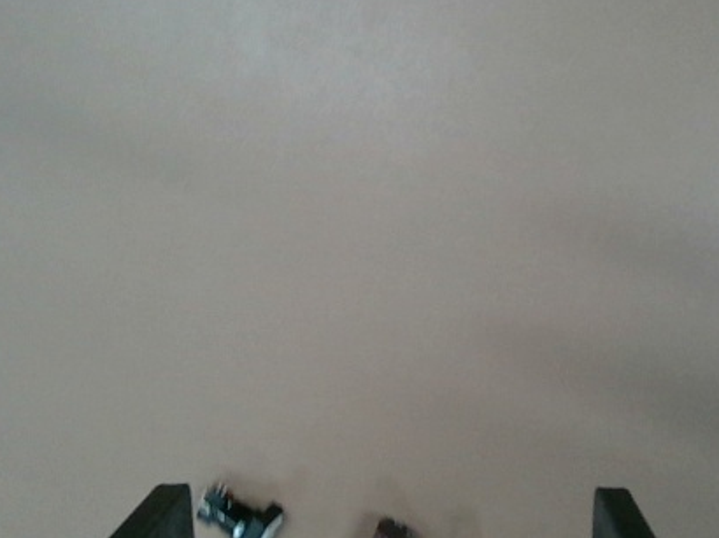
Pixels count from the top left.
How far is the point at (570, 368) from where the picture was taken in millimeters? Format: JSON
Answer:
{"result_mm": 491}
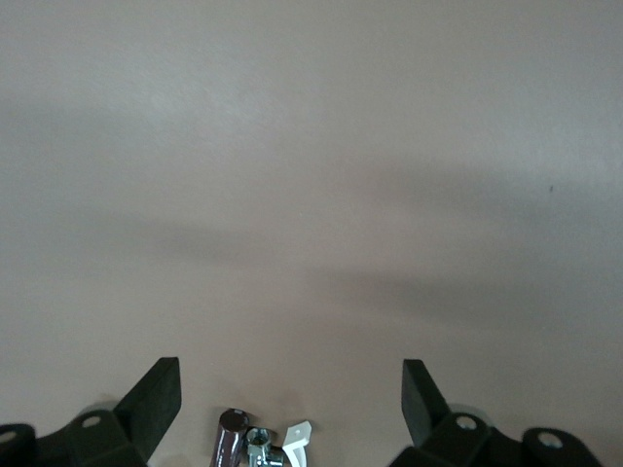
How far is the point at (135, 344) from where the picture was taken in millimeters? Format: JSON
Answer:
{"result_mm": 368}
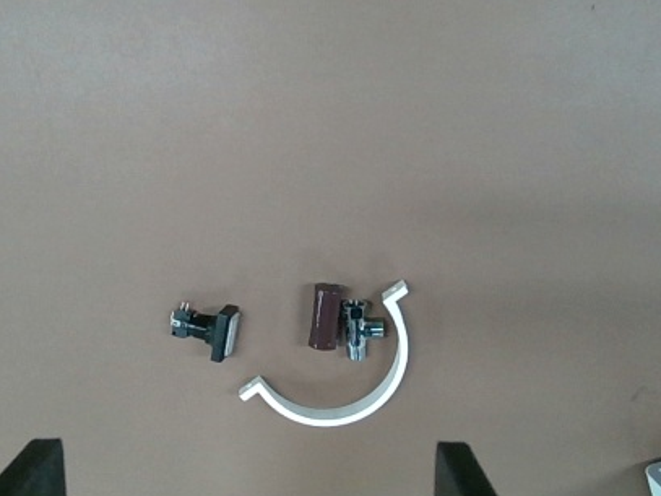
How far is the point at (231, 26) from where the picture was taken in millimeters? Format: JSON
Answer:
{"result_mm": 574}
